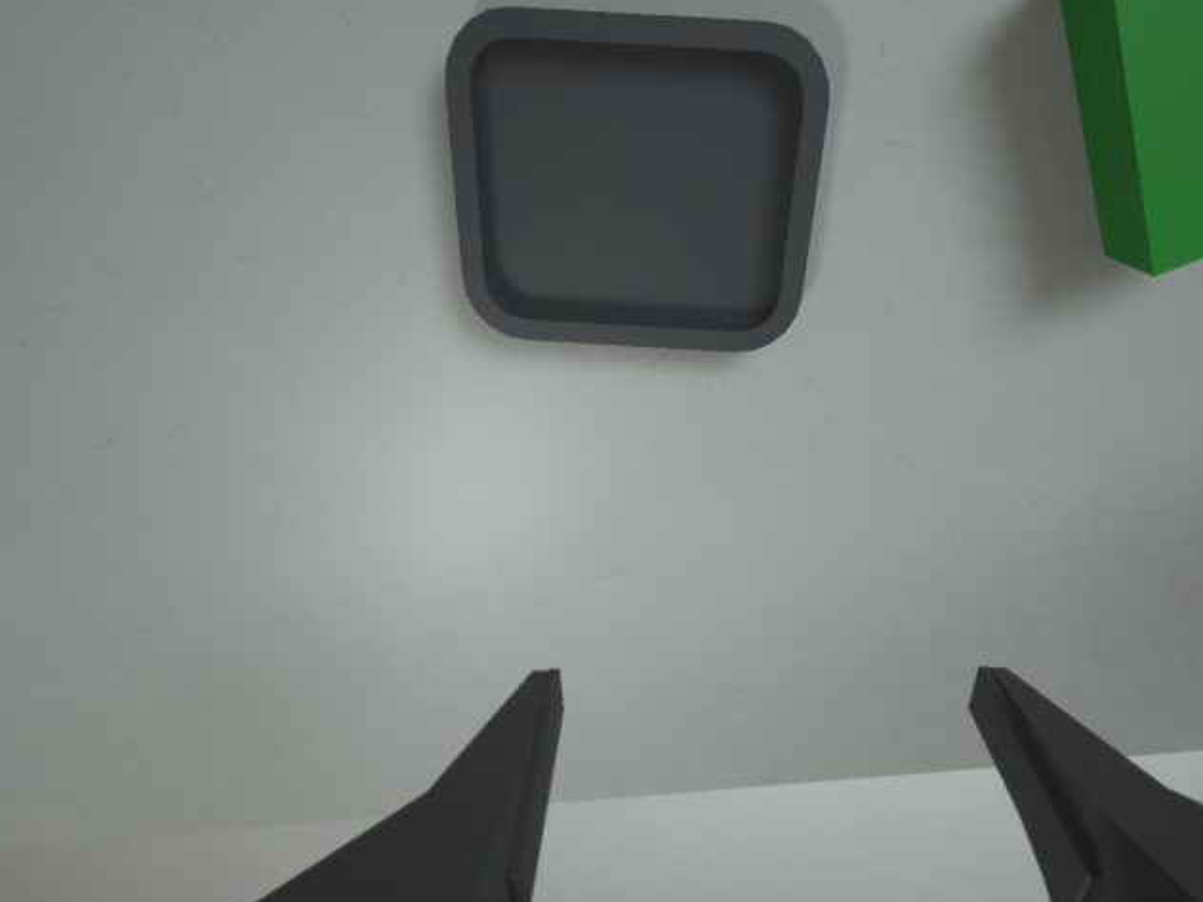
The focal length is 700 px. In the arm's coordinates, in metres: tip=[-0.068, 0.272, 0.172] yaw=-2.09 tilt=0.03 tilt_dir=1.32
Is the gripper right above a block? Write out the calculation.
Block: at (1173, 92)
Going straight down, the gripper lands at: (723, 302)
Offset right in the picture ≈ 0.125 m
Offset up in the picture ≈ 0.070 m
Picture right, in the arm's axes = (cos(yaw), sin(yaw)) = (cos(-2.09), sin(-2.09)) = (-0.496, -0.868)
Picture up, in the arm's axes = (-sin(yaw), cos(yaw)) = (0.868, -0.496)
Move = offset right * picture right + offset up * picture up = 0.125 * (-0.496, -0.868) + 0.070 * (0.868, -0.496) = (-0.001, -0.143) m
Goal = tip + move = (-0.068, 0.272) + (-0.001, -0.143) = (-0.069, 0.129) m
Length of the move = sqrt((-0.001)^2 + (-0.143)^2) = 0.143 m
Lined up (within 0.02 m)? 0.143 >= 0.02, so no
